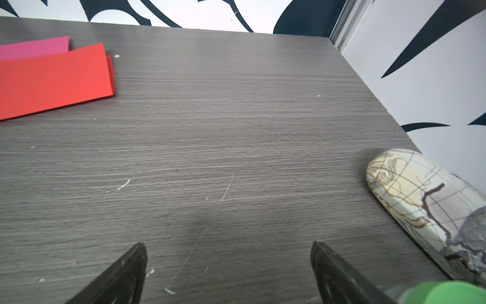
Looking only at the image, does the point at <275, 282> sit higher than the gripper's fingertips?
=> No.
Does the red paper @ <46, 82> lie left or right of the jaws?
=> Left.
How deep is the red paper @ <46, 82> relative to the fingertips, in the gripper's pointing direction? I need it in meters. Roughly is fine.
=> 0.15 m.
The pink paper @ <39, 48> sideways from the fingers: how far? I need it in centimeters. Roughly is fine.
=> 29 cm to the left.
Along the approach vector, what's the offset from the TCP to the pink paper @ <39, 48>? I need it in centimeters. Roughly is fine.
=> 23 cm.
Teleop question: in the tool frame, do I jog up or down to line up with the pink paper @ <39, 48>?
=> Up.
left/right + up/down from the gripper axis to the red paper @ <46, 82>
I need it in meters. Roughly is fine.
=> 0.23 m to the left; 0.07 m up.
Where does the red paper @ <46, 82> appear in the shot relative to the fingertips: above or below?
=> Above.
